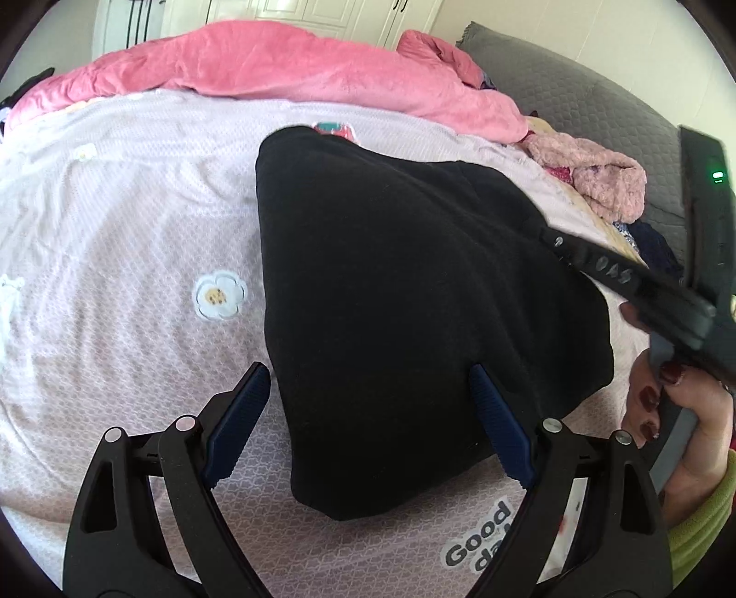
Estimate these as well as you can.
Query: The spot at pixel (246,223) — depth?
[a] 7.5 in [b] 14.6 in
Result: a
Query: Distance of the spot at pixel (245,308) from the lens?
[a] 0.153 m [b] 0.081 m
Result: a
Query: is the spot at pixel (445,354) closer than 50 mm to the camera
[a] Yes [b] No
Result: b
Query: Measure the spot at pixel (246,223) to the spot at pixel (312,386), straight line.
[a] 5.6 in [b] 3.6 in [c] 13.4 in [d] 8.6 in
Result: a
